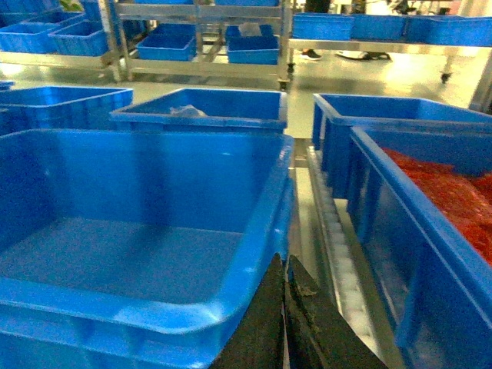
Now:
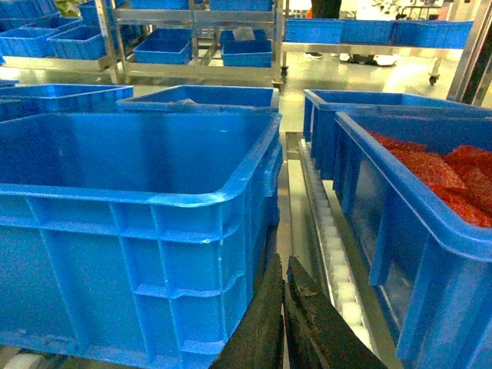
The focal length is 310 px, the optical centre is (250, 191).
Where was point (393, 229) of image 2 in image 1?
[428, 292]
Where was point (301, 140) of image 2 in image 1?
[310, 147]
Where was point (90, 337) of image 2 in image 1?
out of view
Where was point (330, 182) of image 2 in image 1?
[344, 202]
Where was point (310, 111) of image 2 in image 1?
[320, 117]
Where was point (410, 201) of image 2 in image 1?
[463, 281]
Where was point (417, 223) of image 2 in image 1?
[468, 302]
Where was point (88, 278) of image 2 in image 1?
out of view
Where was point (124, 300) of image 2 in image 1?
out of view
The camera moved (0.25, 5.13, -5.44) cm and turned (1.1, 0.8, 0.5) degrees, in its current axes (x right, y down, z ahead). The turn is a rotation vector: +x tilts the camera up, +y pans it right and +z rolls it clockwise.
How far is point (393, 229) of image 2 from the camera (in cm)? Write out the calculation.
In image 1: (428, 292)
Lens distortion: small
Corrected for the turn = (428, 292) rotated by (-1.1, -0.8, -0.5) degrees = (424, 296)
Disparity in y = 296 - 229 = 67 px
Pixels from centre = 296 - 191 = 105 px
Depth = (focal length × move down - pixels from centre × move ahead) / disparity = (310 × 5.13 - 105 × (-5.44)) / 67 = (1590.3 - (-571.2)) / 67 = 2161.5 / 67 = 32.3 cm
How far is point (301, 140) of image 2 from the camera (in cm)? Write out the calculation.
In image 1: (310, 147)
Lens distortion: small
Corrected for the turn = (310, 147) rotated by (-1.1, -0.8, -0.5) degrees = (305, 153)
Disparity in y = 153 - 140 = 13 px
Pixels from centre = 153 - 191 = -38 px
Depth = (focal length × move down - pixels from centre × move ahead) / disparity = (310 × 5.13 - (-38) × (-5.44)) / 13 = (1590.3 - 206.72) / 13 = 1383.58 / 13 = 106.4 cm
